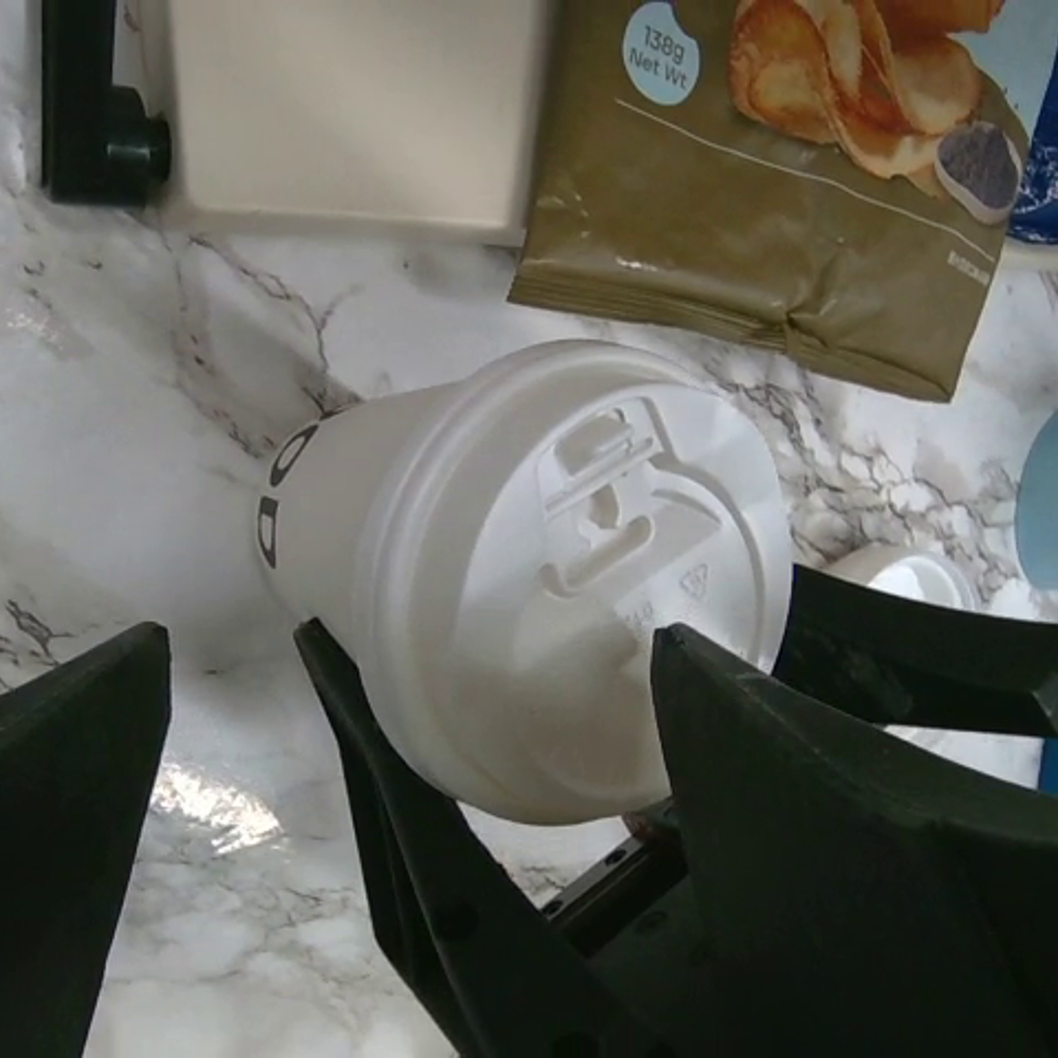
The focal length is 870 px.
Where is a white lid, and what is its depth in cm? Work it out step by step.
Location: (589, 505)
Edge pixels: (417, 769), (717, 396)
Apparent span = sqrt((717 - 417)^2 + (769 - 396)^2) = 479 px
Actual span ≈ 8.3 cm
Distance from the camera = focal length * actual span / apparent span = 870 * 8.3 / 479 = 15.1 cm
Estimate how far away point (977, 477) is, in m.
0.43
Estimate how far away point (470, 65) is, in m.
0.22
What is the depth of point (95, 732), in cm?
11.7
